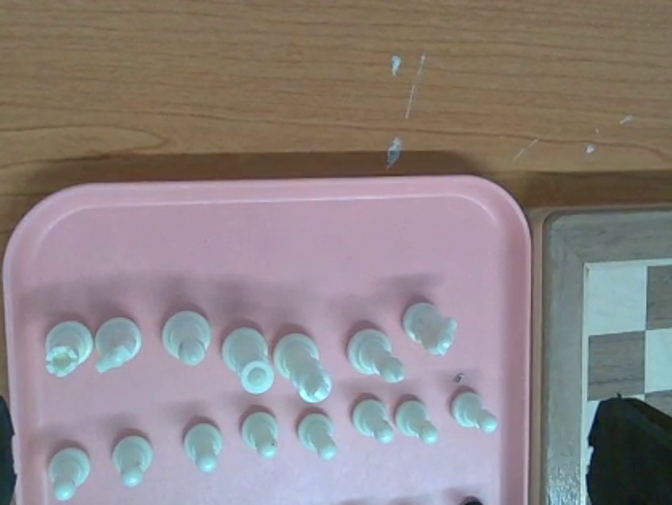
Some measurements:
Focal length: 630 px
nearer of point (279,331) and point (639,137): Point (279,331).
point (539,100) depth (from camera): 11.6 inches.
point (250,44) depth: 10.0 inches.
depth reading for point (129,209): 9.7 inches.
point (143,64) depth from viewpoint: 9.6 inches.
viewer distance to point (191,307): 10.2 inches.
